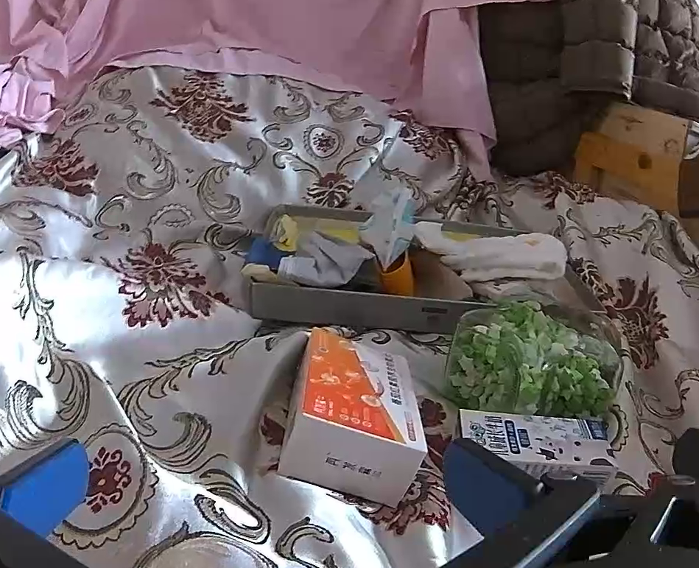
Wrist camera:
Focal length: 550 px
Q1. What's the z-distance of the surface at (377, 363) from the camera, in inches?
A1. 15.3 inches

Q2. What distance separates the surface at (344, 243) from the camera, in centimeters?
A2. 52.0 centimeters

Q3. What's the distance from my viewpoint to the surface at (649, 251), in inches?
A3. 23.5 inches

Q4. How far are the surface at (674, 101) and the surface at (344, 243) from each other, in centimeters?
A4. 75.3 centimeters

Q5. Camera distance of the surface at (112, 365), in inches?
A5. 14.1 inches

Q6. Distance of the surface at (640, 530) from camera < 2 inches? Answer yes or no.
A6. no

